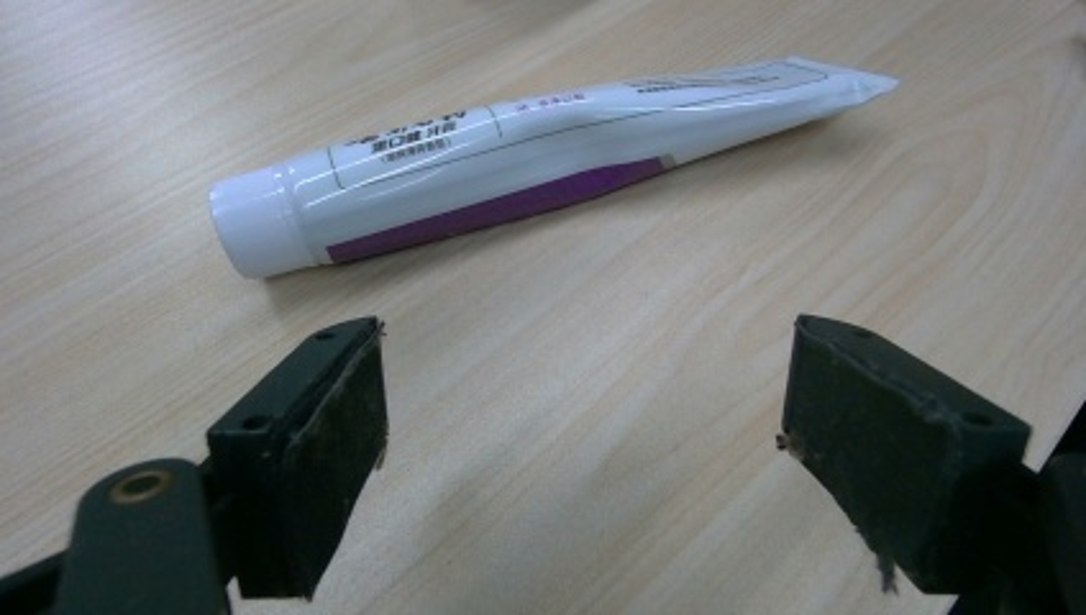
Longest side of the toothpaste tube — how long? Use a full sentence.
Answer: The actual length of the toothpaste tube is close to 0.191 metres.
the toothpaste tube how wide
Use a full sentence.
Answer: The toothpaste tube is roughly 0.031 metres across.
